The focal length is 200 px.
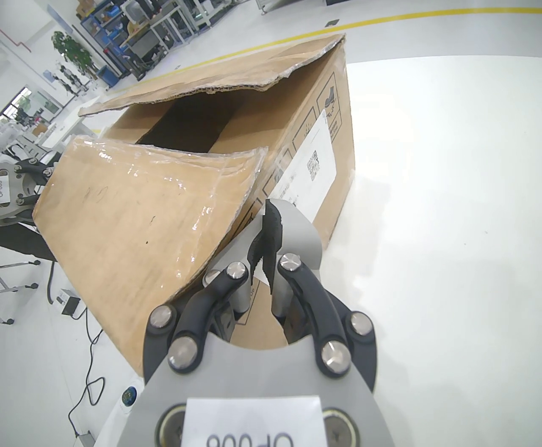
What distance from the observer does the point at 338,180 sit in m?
0.209

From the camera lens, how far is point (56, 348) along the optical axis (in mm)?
1346

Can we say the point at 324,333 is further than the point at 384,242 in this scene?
No

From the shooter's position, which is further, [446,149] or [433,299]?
[446,149]

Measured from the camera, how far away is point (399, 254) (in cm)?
19.8

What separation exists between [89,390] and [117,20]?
250.56 inches

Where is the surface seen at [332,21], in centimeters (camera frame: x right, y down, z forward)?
(71.0, -191.2, 180.9)

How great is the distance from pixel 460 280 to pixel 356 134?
0.222 meters

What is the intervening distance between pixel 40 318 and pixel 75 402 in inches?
37.67

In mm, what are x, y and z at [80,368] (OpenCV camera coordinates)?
(-1094, 919, 1164)

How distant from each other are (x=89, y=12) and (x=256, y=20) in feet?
13.112

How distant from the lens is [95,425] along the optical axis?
3.122 ft

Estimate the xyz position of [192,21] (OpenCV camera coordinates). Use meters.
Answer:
(-1.377, -4.071, 3.905)

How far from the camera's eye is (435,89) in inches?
10.44

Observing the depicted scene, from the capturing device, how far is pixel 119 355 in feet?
3.536

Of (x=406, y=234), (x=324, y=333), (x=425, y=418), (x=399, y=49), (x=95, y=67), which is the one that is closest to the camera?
(x=324, y=333)

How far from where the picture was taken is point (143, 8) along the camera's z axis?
3663 mm

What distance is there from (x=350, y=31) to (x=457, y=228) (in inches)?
87.50

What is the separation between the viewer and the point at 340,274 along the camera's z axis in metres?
0.214

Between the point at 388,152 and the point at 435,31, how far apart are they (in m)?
1.810

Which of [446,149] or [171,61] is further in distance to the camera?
[171,61]

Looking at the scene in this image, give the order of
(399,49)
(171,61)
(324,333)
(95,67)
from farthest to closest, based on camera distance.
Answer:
(95,67)
(171,61)
(399,49)
(324,333)

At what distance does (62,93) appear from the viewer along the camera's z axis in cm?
444.4
